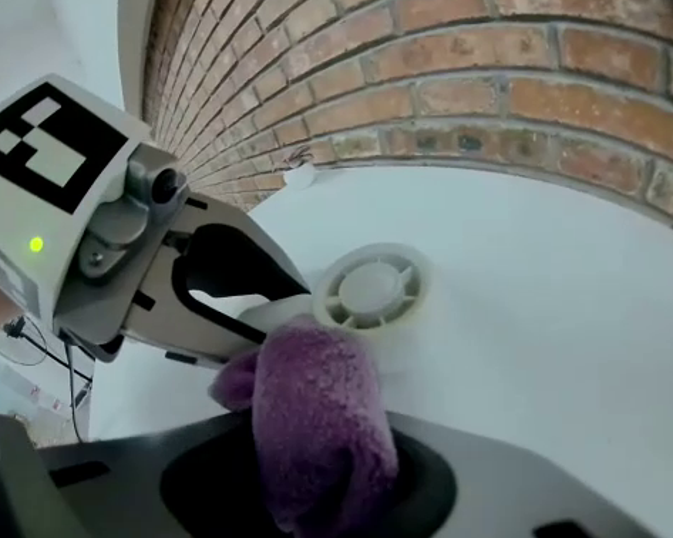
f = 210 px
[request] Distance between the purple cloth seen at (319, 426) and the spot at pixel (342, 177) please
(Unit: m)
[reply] 0.396 m
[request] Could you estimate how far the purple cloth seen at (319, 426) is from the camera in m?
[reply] 0.062 m
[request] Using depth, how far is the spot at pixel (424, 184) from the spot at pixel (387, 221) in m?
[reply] 0.096 m
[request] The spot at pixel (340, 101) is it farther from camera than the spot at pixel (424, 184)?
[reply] yes
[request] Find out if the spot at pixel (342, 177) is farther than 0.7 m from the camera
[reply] no
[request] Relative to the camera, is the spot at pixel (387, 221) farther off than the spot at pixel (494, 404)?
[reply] yes
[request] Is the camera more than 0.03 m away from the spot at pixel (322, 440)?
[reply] yes
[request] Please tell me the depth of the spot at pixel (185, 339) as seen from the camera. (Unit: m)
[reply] 0.081 m
